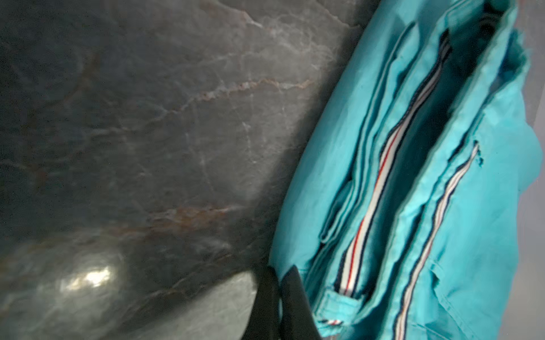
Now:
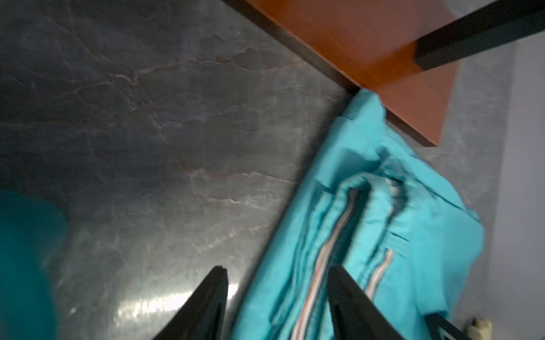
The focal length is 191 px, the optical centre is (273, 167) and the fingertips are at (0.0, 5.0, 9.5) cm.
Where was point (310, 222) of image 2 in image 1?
[386, 82]
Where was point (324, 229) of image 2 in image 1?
[403, 97]
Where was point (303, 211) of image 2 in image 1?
[375, 64]
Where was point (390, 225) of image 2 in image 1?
[487, 105]
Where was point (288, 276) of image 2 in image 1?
[348, 170]
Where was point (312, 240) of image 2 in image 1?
[385, 114]
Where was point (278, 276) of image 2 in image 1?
[335, 168]
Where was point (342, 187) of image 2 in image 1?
[436, 26]
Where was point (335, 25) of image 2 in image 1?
out of view
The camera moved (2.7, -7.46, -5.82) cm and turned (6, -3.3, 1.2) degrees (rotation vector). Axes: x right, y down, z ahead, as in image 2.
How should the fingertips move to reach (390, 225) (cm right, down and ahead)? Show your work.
Same point in image 1: (487, 105)
Lens distortion: small
Corrected for the turn = (487, 105) rotated by (-6, 3.3, -1.2) degrees = (505, 118)
Parallax in x = 505 - 390 = 115 px
Pixels from centre = 505 - 273 = 232 px
Depth = (focal length * move right - pixels from centre * move ahead) / parallax = (191 * 2.7 - 232 * (-5.82)) / 115 = (515.7 - (-1350.24)) / 115 = 1865.94 / 115 = 16.2 cm
Right of the camera ~ 9.9 cm
Down from the camera ~ 4.7 cm
Offset = (right, down, depth) - fingertips = (9.9, 4.7, 16.2) - (0.0, 5.0, 9.5) = (9.9, -0.3, 6.7) cm
Would closing now pinch that exact spot? no
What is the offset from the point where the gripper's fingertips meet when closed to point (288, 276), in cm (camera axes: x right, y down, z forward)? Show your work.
Same point in image 1: (348, 170)
Lens distortion: small
Corrected for the turn = (348, 170) rotated by (-6, 3.3, -1.2) degrees = (362, 189)
Parallax in y = 189 - 276 = -87 px
Pixels from centre = 189 - 167 = 22 px
Depth = (focal length * move down - pixels from centre * move ahead) / parallax = (191 * (-7.46) - 22 * (-5.82)) / (-87) = (-1424.86 - (-128.04)) / (-87) = -1296.82 / (-87) = 14.9 cm
Right of the camera ~ 1.2 cm
Down from the camera ~ 8.0 cm
Offset = (right, down, depth) - fingertips = (1.2, 8.0, 14.9) - (0.0, 5.0, 9.5) = (1.2, 3.0, 5.4) cm
Would closing now pinch that exact spot? no
